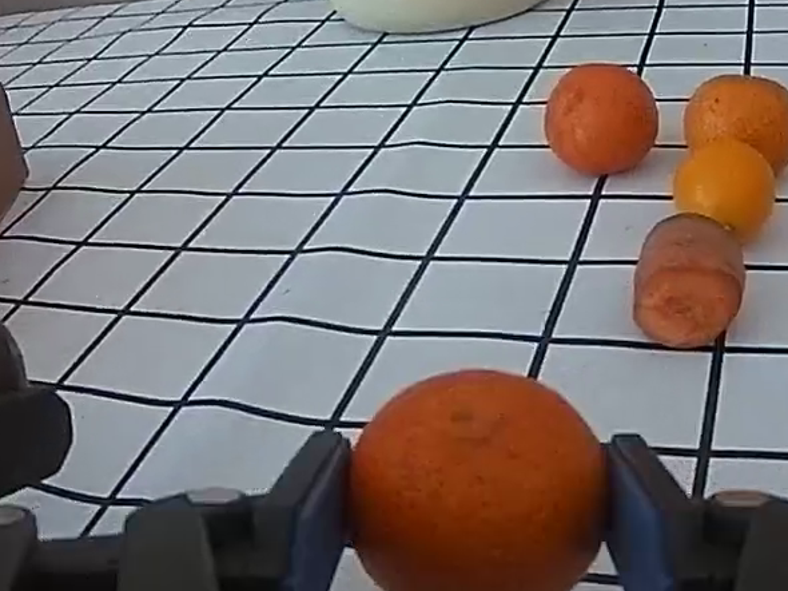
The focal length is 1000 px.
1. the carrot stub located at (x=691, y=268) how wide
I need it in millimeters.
28 mm
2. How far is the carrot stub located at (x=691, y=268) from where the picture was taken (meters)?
0.243 m
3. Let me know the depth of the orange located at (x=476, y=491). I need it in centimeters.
11.9 cm
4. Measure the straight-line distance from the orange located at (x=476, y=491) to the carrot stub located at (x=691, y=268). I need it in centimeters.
13.6 cm
